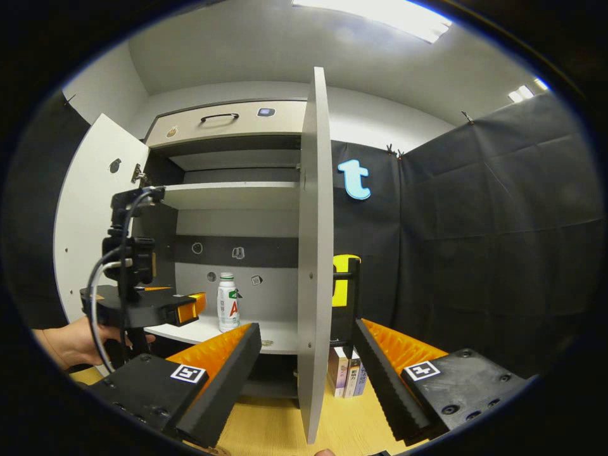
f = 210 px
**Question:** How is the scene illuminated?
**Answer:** By bright ceiling lights.

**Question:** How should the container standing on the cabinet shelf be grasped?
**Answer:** Gently around its body, keeping it upright.

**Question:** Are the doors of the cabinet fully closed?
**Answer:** No, the cabinet doors are open.

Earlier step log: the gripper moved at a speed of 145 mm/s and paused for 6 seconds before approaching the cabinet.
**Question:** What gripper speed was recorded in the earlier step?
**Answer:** 145 mm/s

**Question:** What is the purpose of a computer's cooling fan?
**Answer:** It moves air to carry heat away from the internal components.

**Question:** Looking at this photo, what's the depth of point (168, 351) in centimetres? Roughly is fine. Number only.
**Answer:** 39

